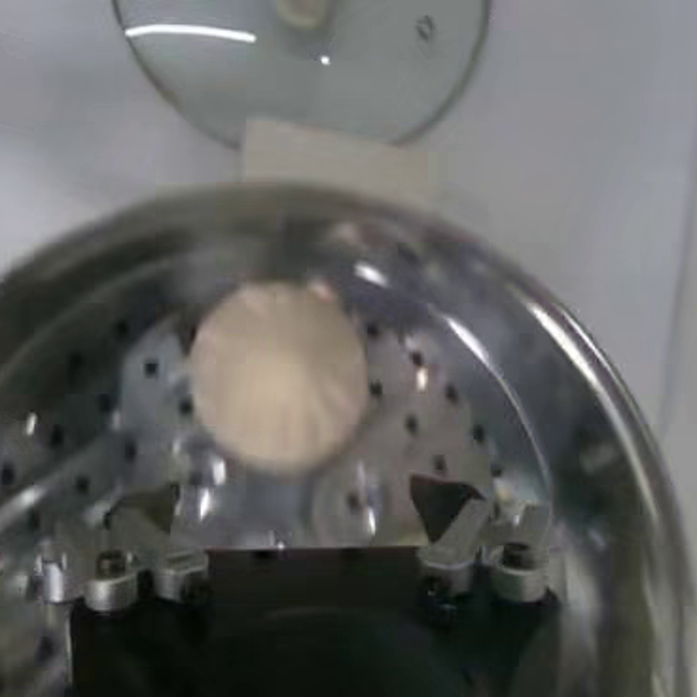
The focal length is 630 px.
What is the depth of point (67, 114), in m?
0.43
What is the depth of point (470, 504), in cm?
19.0
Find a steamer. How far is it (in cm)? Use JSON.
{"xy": [580, 474], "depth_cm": 24.5}
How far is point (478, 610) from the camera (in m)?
0.15
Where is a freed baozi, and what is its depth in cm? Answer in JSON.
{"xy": [277, 381], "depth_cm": 23.6}
